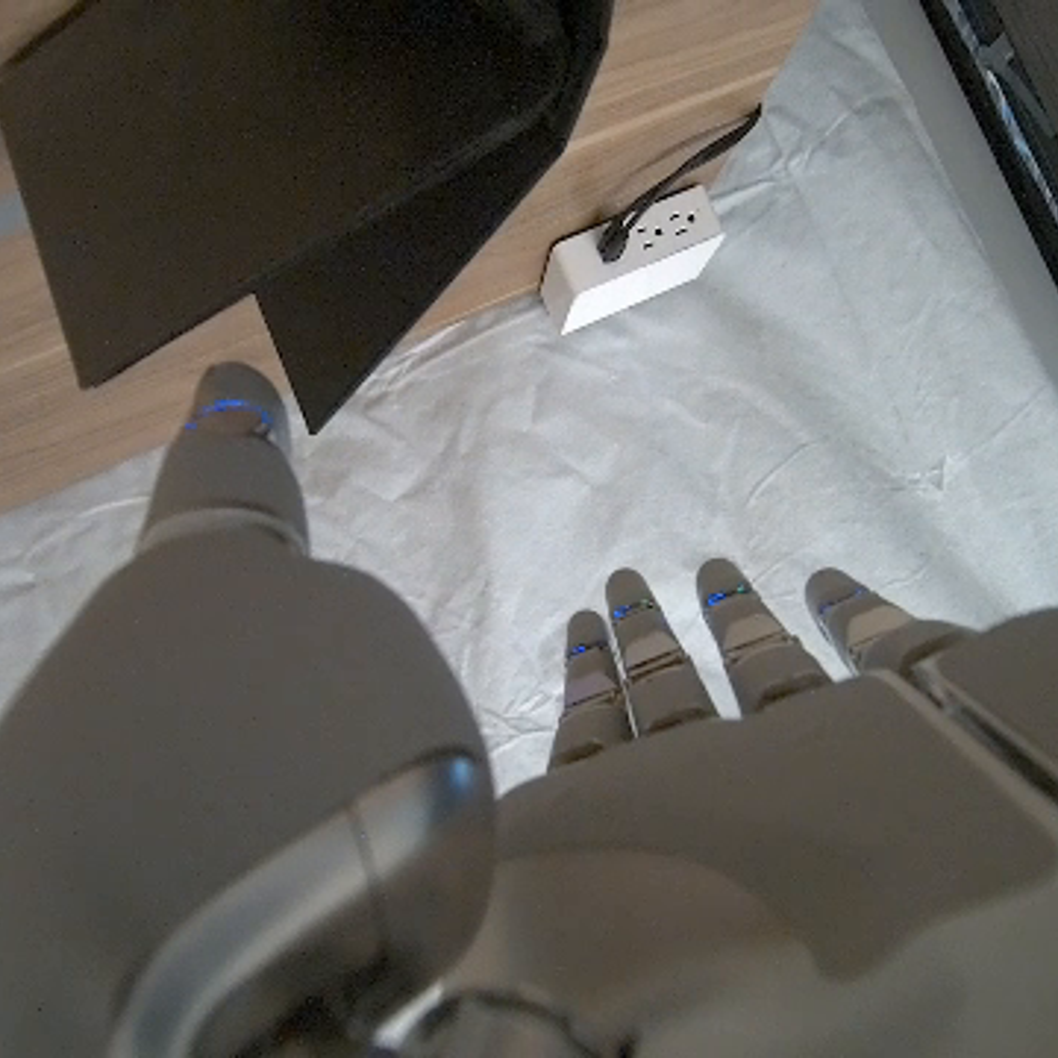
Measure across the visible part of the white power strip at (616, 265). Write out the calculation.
Actual size ≈ 15.3 cm
Edges: (542, 296), (719, 223)
Size in the image = √((719 - 542)² + (296 - 223)²) = 191 px
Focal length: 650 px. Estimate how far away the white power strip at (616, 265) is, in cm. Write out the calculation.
Distance = focal length · actual size / size in the image = 650 · 15.3 / 191 = 52.1 cm
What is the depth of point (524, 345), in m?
0.584
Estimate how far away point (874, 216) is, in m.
0.582
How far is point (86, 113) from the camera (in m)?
0.215
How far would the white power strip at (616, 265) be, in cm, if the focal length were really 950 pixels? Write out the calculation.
Distance = focal length · actual size / size in the image = 950 · 15.3 / 191 = 76.1 cm
